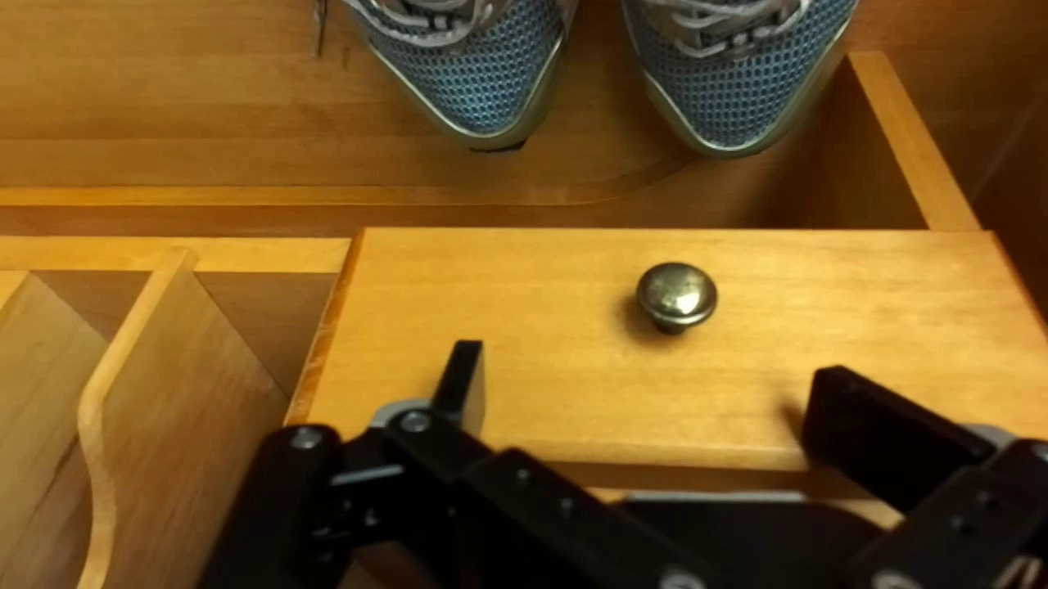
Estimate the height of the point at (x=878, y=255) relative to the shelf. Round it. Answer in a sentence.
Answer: It's 16 cm up.
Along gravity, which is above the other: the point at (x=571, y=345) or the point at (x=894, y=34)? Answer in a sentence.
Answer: It's the point at (x=571, y=345).
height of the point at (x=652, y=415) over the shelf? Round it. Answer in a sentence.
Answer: It's 22 cm up.
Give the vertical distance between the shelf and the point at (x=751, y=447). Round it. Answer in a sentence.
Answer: It's 23 cm up.
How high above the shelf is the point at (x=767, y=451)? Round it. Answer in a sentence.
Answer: It's 23 cm up.
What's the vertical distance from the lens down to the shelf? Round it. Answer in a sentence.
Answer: It's 30 cm up.
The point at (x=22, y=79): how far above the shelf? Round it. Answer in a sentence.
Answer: It's 0 cm up.
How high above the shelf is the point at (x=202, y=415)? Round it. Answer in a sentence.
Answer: Its height is 20 cm.
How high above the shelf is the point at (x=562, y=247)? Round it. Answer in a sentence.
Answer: Its height is 16 cm.
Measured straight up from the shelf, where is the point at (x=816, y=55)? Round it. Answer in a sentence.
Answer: It's 5 cm up.
